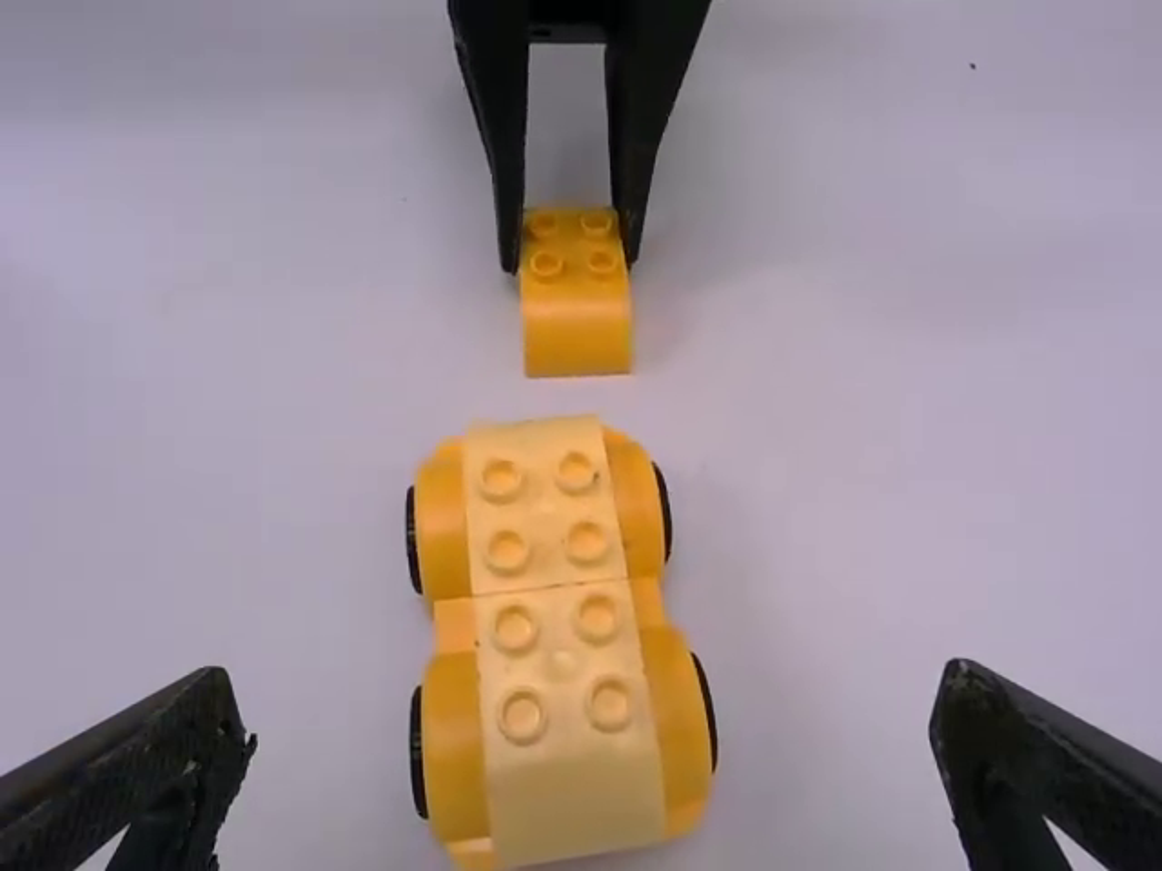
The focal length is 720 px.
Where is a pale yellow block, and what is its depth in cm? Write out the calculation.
Position in the image: (574, 788)
Opposite edges: (484, 733), (650, 710)
Size in pixels = √((650 − 484)² + (733 − 710)²) = 168 px
Actual size ≈ 3.1 cm
Distance from the camera = focal length × actual size / size in pixels = 720 × 3.1 / 168 = 13.3 cm
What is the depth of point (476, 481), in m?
0.153
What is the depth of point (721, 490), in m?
0.202
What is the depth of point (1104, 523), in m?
0.202
